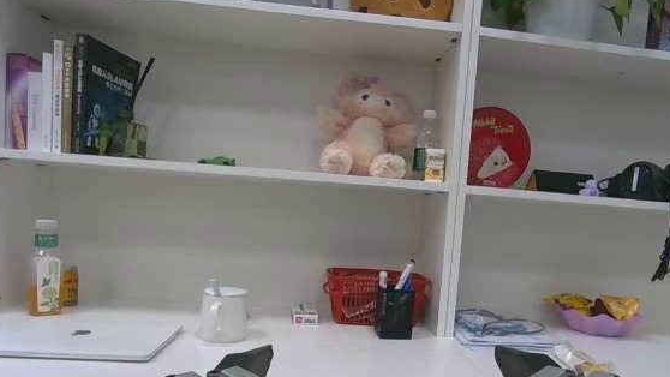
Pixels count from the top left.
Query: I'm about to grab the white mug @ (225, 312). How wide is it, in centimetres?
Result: About 8.6 cm across.
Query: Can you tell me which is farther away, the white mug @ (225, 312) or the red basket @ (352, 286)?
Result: The red basket, by depth.
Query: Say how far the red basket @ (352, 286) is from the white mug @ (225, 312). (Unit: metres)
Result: Somewhere around 0.315 m.
